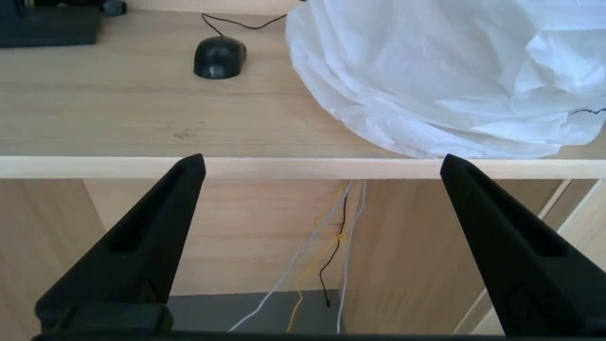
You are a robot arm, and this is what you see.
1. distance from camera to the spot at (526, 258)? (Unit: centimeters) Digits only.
7.9
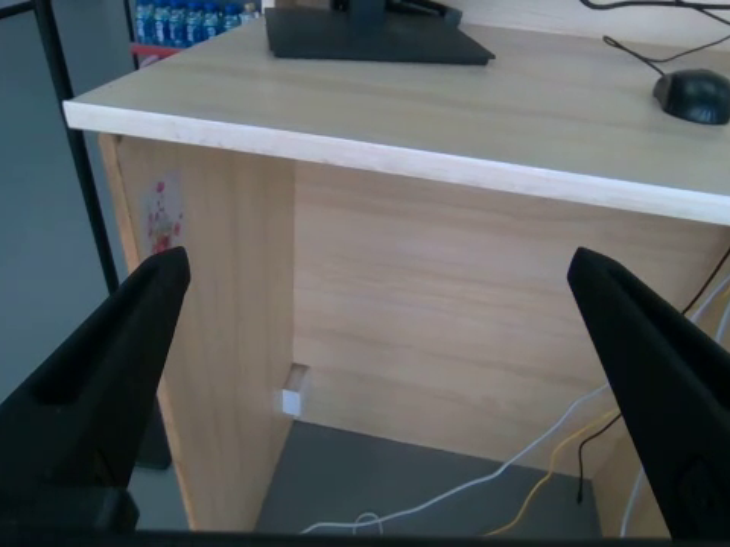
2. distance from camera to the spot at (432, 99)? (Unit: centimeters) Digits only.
36.3
